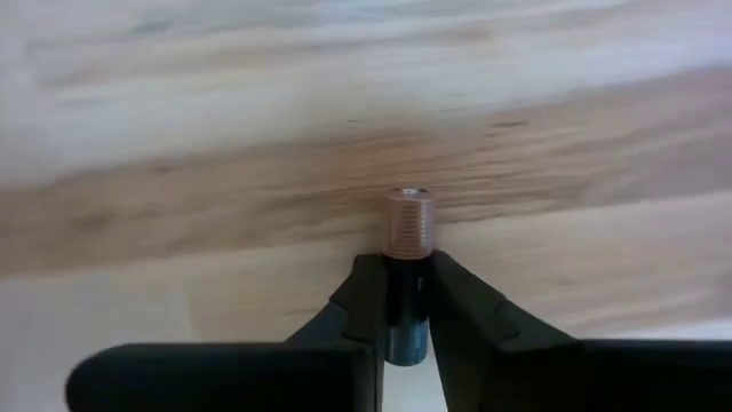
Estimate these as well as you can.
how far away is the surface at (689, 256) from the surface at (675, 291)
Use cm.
1.1 cm
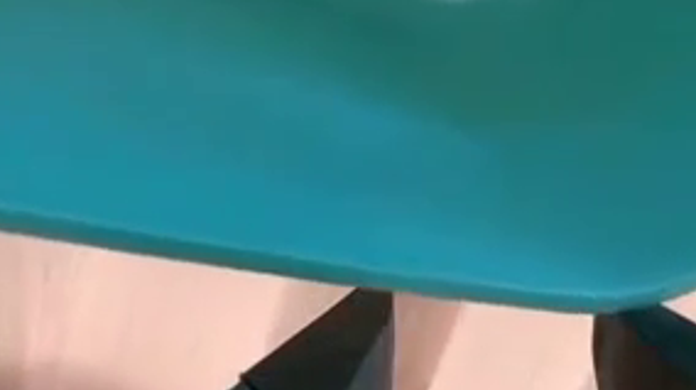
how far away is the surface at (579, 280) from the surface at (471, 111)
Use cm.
4.9 cm
